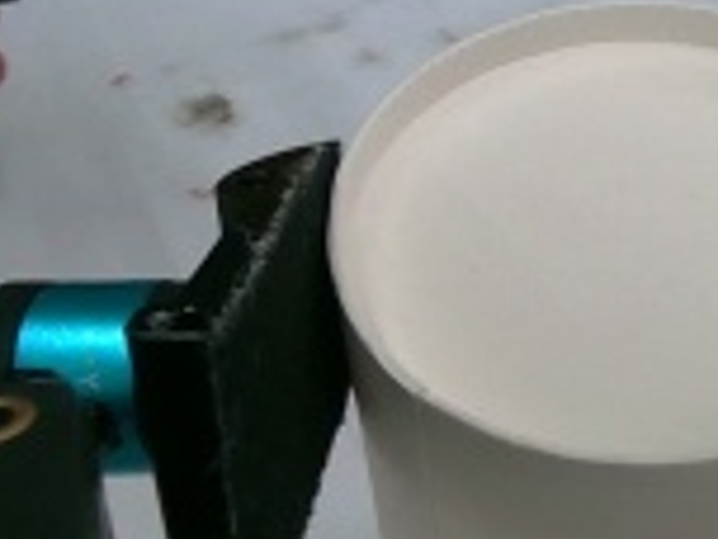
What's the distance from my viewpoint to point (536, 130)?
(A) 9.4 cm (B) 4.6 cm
A
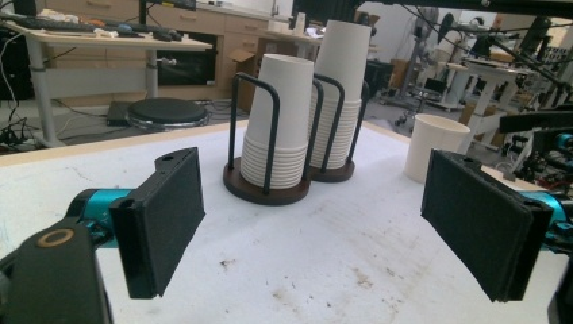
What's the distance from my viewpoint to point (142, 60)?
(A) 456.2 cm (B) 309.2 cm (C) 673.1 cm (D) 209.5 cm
D
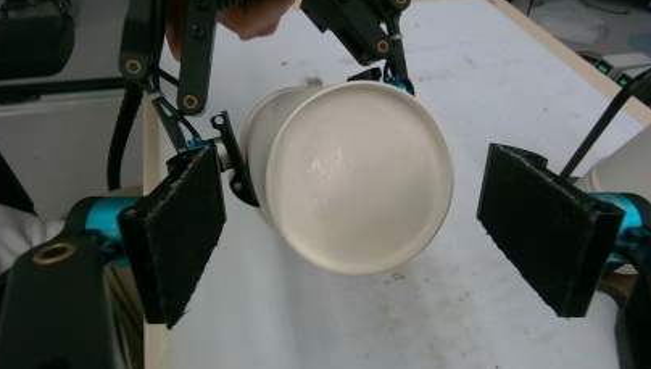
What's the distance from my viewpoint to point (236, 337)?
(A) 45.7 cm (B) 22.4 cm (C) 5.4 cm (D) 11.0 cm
B
